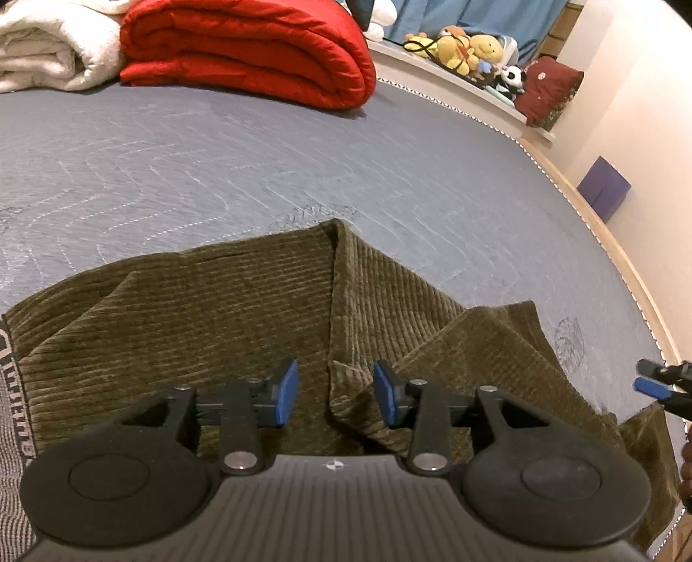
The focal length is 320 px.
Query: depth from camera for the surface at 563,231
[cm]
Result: 67.6
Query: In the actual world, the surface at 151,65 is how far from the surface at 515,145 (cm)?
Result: 131.8
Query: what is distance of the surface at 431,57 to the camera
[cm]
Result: 108.9
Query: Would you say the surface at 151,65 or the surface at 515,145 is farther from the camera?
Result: surface at 515,145
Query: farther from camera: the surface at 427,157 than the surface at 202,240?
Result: Yes.
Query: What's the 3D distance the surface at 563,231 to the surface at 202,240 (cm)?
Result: 81.9
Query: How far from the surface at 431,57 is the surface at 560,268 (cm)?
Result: 112.9
